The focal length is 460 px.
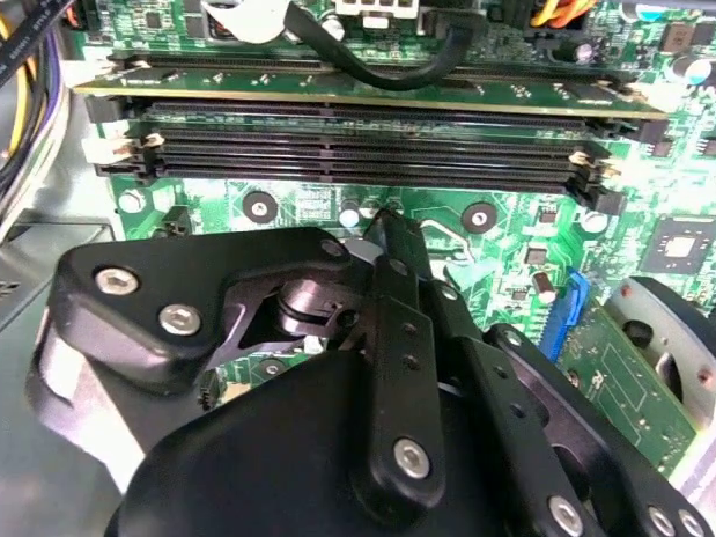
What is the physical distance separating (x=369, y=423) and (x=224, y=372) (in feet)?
0.48

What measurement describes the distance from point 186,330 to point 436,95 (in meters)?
0.07

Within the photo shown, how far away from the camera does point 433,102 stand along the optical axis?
102 millimetres

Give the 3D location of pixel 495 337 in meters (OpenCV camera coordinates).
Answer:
(0.035, 0.018, 0.117)

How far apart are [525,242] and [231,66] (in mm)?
112

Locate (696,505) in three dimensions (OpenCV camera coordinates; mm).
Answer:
(93, 65, 125)

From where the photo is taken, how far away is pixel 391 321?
9.3 cm

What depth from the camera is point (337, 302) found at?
0.11 m

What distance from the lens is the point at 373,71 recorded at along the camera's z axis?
0.333 ft

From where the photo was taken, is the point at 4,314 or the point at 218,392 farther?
the point at 218,392

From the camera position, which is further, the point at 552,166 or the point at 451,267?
the point at 451,267

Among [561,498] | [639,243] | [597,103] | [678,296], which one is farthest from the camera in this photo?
[639,243]

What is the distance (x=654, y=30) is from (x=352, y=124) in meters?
0.09

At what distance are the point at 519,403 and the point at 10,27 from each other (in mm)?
154

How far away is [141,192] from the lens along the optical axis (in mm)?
155

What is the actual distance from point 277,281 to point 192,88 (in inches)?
1.95

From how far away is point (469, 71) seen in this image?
0.13 metres

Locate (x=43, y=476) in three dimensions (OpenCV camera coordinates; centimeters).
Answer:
(-9.7, 6.4, 13.8)

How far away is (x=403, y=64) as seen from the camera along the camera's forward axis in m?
0.13

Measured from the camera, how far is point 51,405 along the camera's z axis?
0.07 metres

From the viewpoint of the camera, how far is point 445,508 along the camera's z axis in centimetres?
6.7

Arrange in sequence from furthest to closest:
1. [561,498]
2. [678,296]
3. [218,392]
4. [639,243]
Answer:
1. [218,392]
2. [639,243]
3. [678,296]
4. [561,498]
